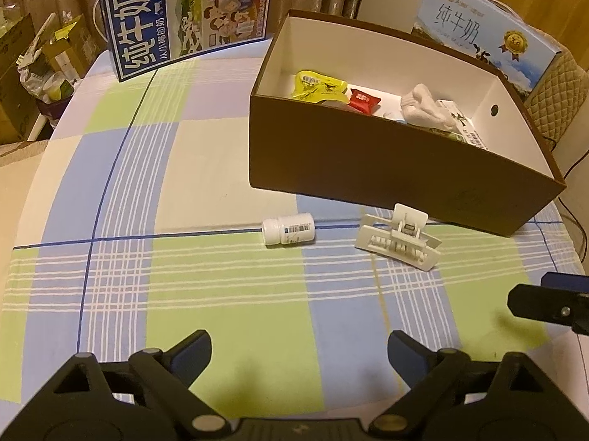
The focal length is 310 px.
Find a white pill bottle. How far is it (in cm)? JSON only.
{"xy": [288, 230], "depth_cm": 28.5}
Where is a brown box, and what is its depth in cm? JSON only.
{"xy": [391, 178], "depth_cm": 28.8}
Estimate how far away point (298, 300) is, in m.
0.279
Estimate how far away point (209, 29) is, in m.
0.398
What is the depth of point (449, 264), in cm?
31.8
